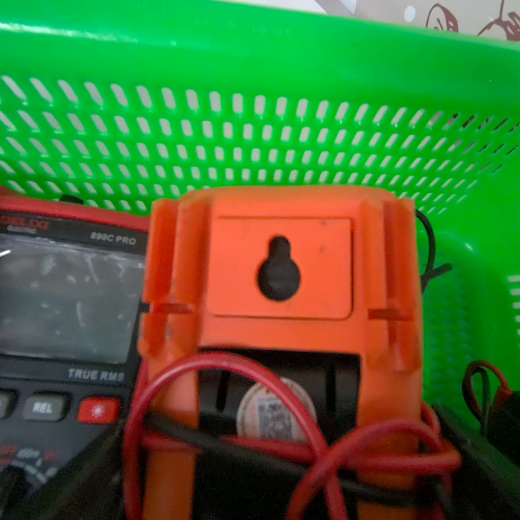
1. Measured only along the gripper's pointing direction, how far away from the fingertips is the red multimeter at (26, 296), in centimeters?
2.0 cm.
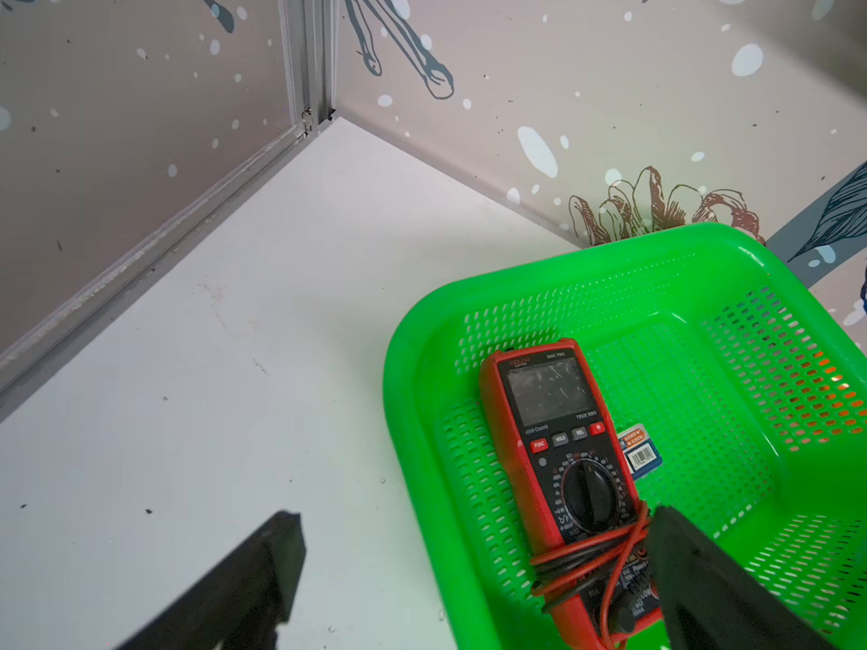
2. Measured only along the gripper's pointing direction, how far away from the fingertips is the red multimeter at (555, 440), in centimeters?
12.0 cm.
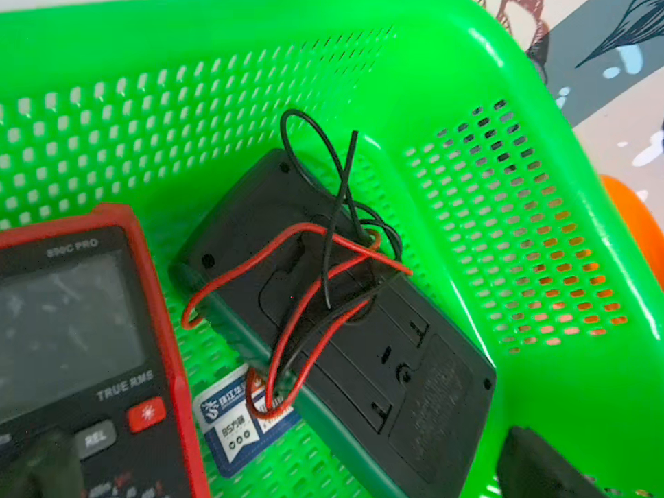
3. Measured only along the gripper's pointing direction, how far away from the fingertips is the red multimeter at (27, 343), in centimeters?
4.1 cm.
